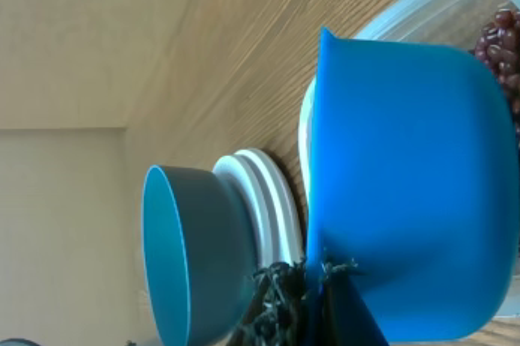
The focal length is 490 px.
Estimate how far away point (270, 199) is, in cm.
41.1
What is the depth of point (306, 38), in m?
0.398
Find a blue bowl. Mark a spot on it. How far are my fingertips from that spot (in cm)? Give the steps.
Where the fingertips would meet: at (318, 290), depth ≈ 9.5 cm
Blue bowl: at (195, 220), depth ≈ 37.0 cm
Forward = object depth - fingertip depth = 37.0 - 9.5 = 27.5 cm
Right of the fingertips ≈ -9.4 cm
Down from the fingertips ≈ 4.8 cm
Distance = √(forward² + right² + down²) = √(27.5² + (-9.4)² + 4.8²) = 29.5 cm
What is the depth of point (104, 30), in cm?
72.7
